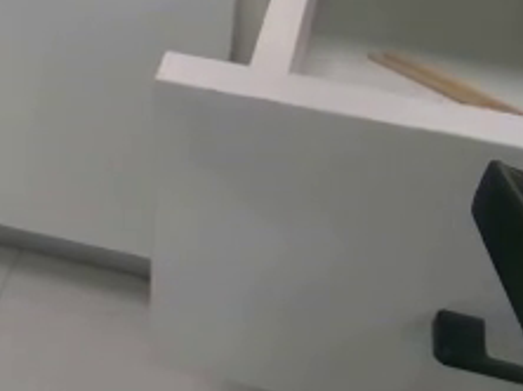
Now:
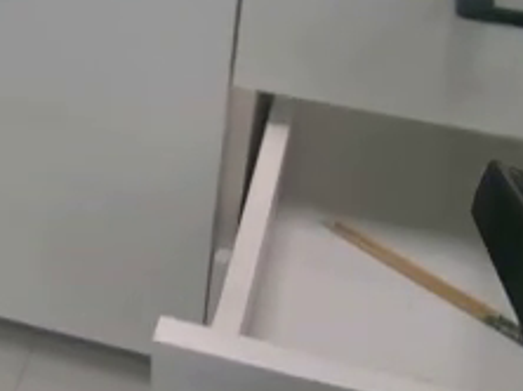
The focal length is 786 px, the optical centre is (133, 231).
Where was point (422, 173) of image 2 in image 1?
[488, 5]
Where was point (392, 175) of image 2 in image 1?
[450, 8]
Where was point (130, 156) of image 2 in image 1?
out of view
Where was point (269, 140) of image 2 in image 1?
out of view
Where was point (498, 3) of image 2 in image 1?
out of view
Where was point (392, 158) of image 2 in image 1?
out of view
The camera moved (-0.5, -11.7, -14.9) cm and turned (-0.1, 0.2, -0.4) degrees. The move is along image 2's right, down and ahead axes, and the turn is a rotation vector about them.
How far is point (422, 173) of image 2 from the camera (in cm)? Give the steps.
Match in image 1: (488, 5)
Lens distortion: small
With the camera's turn undone = (488, 5) rotated by (0.1, -0.2, 0.4) degrees = (486, 6)
Disparity in y = 6 - 173 = -167 px
Pixels from centre = 6 - 231 = -225 px
Depth = (focal length * move down - pixels from centre * move ahead) / disparity = (786 * (-11.7) - (-225) * (-14.9)) / (-167) = (-9196.2 - 3352.5) / (-167) = -12548.7 / (-167) = 75.1 cm
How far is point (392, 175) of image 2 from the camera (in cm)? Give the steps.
Match in image 1: (450, 8)
Lens distortion: small
With the camera's turn undone = (450, 8) rotated by (0.1, -0.2, 0.4) degrees = (449, 9)
Disparity in y = 9 - 175 = -166 px
Pixels from centre = 9 - 231 = -222 px
Depth = (focal length * move down - pixels from centre * move ahead) / disparity = (786 * (-11.7) - (-222) * (-14.9)) / (-166) = (-9196.2 - 3307.8) / (-166) = -12504 / (-166) = 75.3 cm
